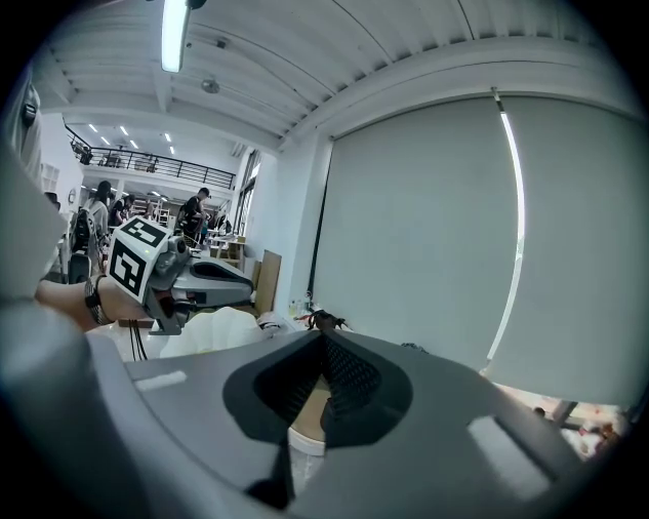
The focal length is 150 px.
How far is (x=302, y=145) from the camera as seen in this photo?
1.899 metres

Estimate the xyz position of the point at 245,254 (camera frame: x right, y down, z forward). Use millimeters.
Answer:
(-1847, -103, 3403)

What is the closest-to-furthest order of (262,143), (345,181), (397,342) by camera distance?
(397,342), (345,181), (262,143)

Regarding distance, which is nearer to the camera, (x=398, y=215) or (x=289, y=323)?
(x=398, y=215)

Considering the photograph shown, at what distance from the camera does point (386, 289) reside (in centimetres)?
114.8

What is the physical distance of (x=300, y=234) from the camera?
5.734 ft

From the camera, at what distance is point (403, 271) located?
105.5 centimetres

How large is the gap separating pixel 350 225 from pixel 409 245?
2.021 ft

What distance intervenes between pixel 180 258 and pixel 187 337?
4.758 ft

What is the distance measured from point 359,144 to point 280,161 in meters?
1.616

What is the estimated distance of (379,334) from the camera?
1139 mm

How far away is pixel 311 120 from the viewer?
1.603m

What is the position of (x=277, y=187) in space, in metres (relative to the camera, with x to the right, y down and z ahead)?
(-0.778, -1.193, 2.361)

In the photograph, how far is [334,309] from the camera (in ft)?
5.061

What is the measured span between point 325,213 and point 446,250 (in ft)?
4.240

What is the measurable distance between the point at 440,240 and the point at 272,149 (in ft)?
9.239

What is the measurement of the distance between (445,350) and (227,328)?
1.697m

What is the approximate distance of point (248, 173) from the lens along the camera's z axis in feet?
19.255

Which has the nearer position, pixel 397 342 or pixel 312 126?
pixel 397 342

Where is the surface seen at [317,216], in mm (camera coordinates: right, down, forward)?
(-87, -515, 1835)

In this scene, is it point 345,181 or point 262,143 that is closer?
point 345,181

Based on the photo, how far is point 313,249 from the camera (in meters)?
1.879

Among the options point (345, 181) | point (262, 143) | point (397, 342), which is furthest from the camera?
point (262, 143)
